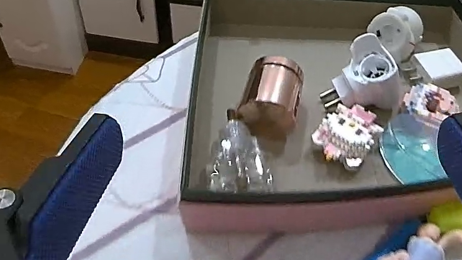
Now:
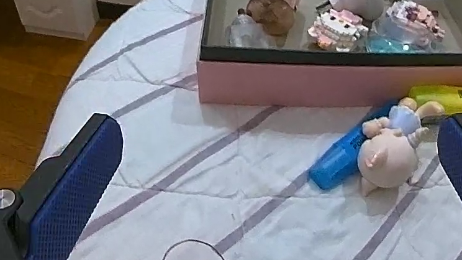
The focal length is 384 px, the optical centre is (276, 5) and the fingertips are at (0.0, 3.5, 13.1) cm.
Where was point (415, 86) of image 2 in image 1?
[438, 207]
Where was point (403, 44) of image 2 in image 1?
[423, 143]
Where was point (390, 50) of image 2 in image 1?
[408, 155]
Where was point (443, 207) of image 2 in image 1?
out of view
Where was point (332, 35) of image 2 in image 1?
[341, 145]
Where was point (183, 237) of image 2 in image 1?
out of view
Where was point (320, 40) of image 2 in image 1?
[327, 150]
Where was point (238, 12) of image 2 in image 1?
[228, 114]
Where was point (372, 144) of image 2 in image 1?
out of view
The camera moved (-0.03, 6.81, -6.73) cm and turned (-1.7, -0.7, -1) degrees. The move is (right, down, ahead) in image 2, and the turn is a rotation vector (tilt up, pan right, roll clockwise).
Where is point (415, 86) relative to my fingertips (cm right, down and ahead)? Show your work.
Same point in image 1: (438, 207)
Lens distortion: too large to triangulate
Depth by eye: about 29.4 cm
Right of the camera: about 11.3 cm
Down from the camera: about 6.6 cm
Offset = (right, down, depth) - fingertips = (11.3, 6.6, 29.4) - (0.0, 3.5, 13.1) = (11.3, 3.1, 16.3) cm
Is that point where the fingertips would close? no
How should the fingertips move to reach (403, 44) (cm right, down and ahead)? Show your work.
Same point in image 1: (423, 143)
Lens distortion: too large to triangulate
Depth by eye: about 35.1 cm
Right of the camera: about 12.1 cm
Down from the camera: about 3.7 cm
Offset = (right, down, depth) - fingertips = (12.1, 3.7, 35.1) - (0.0, 3.5, 13.1) = (12.1, 0.2, 22.0) cm
Is that point where the fingertips would close? no
